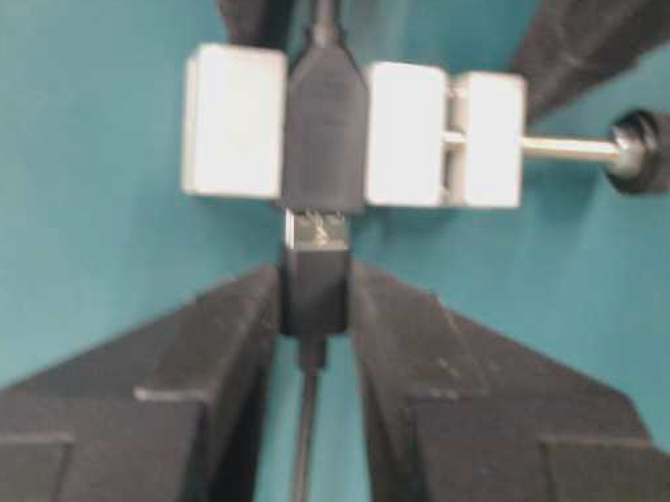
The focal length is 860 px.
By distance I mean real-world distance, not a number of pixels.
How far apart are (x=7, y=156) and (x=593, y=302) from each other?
0.456 ft

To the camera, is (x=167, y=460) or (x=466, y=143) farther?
(x=466, y=143)

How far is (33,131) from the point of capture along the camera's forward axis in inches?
6.86

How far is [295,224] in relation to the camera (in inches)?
6.74

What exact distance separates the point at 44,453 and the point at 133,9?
0.122 metres

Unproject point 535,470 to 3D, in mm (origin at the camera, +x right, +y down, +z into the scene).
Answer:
(18, 19, 76)

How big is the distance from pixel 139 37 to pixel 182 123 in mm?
19

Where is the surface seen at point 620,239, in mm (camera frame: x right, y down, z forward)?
(70, -3, 212)

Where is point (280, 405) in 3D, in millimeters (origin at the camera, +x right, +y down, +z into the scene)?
(-13, 36, 197)

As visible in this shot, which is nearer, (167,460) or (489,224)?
(167,460)

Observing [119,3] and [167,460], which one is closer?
[167,460]

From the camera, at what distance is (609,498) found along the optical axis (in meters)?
0.073

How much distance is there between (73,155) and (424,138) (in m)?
0.072

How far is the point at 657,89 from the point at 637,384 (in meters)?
0.074

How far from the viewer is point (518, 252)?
206 mm

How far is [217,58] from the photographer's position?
171mm

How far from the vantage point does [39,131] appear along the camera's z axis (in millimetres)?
174

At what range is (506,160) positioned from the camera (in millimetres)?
178

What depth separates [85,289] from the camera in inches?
7.11

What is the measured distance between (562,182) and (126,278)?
10.5 cm

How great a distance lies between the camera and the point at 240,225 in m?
0.187
